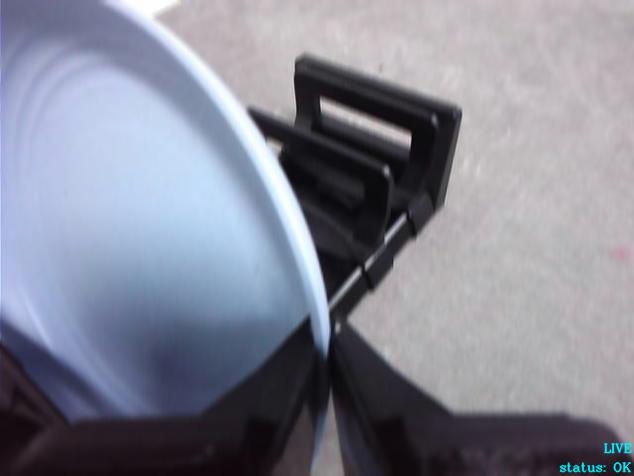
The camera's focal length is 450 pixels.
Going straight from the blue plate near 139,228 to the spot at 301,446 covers 0.091 metres.
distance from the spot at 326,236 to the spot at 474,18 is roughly 0.344 metres
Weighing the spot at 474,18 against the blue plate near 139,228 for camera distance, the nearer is the blue plate near 139,228.
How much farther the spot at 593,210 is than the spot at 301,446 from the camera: 0.205 metres.
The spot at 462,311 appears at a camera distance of 0.265 metres.
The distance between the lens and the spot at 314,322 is 0.109 metres.
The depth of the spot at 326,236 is 0.280 metres.
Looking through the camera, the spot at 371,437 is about 0.075 metres away.
